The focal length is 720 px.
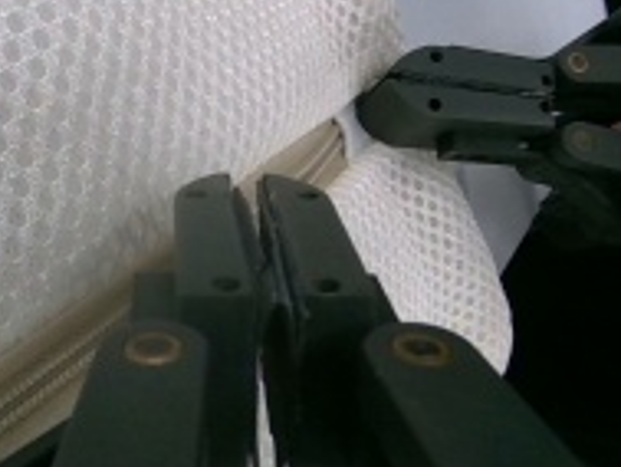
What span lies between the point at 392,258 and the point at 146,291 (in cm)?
10.2

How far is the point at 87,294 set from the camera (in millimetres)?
96

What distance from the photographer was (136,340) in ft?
0.23

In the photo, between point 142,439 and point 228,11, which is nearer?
point 142,439

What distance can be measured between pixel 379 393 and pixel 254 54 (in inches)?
3.65

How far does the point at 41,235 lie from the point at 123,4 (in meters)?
0.04

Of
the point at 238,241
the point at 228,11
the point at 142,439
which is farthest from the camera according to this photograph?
the point at 228,11

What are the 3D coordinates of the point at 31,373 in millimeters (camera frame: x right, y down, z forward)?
(-37, 19, 90)

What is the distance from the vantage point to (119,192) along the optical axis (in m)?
0.10

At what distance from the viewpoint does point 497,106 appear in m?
0.17

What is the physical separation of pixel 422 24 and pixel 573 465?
0.561 feet

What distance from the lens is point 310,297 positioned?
80 millimetres

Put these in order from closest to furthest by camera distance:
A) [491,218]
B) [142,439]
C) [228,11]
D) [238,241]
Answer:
[142,439], [238,241], [228,11], [491,218]

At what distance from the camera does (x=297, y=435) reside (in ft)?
0.27

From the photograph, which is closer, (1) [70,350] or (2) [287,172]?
(1) [70,350]

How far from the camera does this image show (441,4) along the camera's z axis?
0.22 meters

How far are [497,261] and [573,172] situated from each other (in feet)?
0.29

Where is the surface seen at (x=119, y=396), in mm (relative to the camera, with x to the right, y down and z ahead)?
(-17, 15, 63)

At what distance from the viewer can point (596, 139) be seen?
0.577 ft

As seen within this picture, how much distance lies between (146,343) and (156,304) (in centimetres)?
1.3

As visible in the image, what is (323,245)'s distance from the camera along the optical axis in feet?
0.30

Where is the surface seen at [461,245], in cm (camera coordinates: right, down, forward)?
(3.9, 0.3, 20.0)

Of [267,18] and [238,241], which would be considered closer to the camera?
[238,241]
